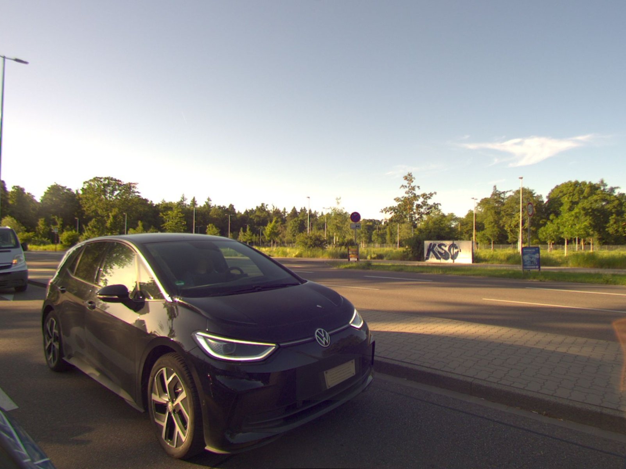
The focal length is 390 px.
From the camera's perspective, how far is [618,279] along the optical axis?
13.9 metres

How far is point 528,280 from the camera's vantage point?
14787 millimetres

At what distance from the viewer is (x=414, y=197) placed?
29026mm

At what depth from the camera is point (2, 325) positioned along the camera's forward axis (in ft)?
23.3

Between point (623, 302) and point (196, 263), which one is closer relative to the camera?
point (196, 263)

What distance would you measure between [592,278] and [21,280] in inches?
748

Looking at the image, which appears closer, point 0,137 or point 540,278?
point 540,278

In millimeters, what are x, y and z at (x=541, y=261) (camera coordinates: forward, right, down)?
(15272, 9032, 1029)

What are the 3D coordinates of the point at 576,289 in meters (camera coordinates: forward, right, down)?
(11.88, 8.13, 1.63)

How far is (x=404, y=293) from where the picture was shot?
10.7 metres

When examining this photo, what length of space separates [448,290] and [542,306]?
10.4ft

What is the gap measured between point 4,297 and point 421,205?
78.4 feet

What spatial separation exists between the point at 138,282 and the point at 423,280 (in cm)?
1220

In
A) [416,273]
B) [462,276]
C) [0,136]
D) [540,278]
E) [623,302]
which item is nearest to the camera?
[623,302]

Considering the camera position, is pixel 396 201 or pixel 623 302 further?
pixel 396 201

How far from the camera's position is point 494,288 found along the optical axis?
11.6 metres

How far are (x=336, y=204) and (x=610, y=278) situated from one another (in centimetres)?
4349

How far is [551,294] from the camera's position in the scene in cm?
1042

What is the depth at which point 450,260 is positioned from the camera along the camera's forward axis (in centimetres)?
2509

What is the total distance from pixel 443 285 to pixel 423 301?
3.89 meters

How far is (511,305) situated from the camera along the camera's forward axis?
27.8 ft

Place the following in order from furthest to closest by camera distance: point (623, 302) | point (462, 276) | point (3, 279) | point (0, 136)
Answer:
point (0, 136), point (462, 276), point (3, 279), point (623, 302)

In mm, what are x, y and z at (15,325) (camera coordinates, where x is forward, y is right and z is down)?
(7048, -5288, 1570)
